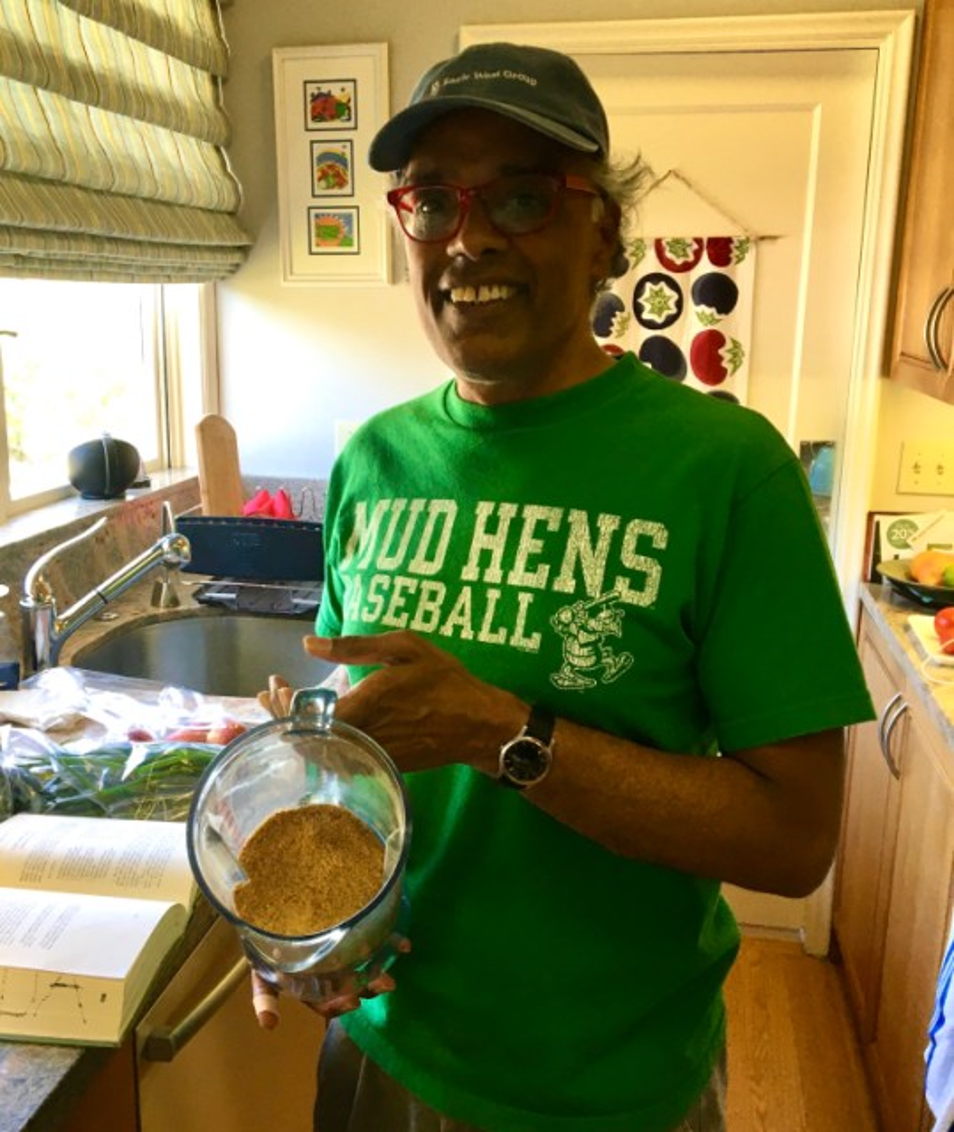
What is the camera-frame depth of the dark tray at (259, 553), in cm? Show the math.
Opposite edges: (175, 530), (322, 535)
True size across the view ≈ 28.0 cm
Size in the image = sqrt((322 - 175)^2 + (535 - 530)^2) = 147 px
Focal length ≈ 1040 px
Distance from the camera = focal length * true size / size in the image = 1040 * 28.0 / 147 = 198.1 cm
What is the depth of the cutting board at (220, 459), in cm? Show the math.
Opposite edges: (215, 414), (224, 516)
True size across the view ≈ 23.1 cm
Size in the image = sqrt((224 - 215)^2 + (516 - 414)^2) = 102 px
Distance from the camera = focal length * true size / size in the image = 1040 * 23.1 / 102 = 235.5 cm
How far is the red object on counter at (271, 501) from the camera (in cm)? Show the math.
Opposite edges: (243, 506), (293, 509)
True size across the view ≈ 11.3 cm
Size in the image = sqrt((293 - 243)^2 + (509 - 506)^2) = 50 px
Distance from the camera = focal length * true size / size in the image = 1040 * 11.3 / 50 = 235.0 cm
